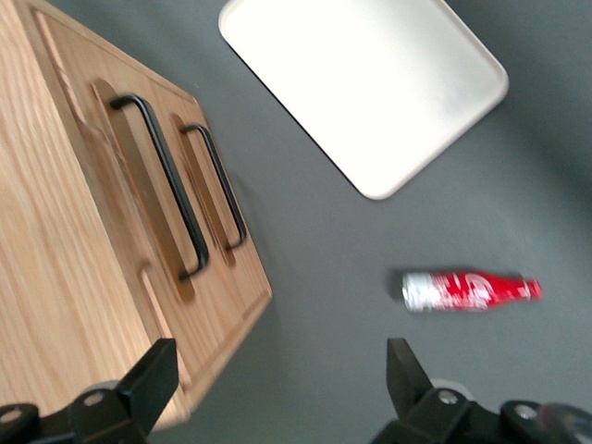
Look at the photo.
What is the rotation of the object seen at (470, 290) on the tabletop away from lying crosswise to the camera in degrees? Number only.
3
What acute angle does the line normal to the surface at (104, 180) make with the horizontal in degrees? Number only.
4
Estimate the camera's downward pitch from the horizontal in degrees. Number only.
80
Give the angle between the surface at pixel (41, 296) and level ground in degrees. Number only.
2
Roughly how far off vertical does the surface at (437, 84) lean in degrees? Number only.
90
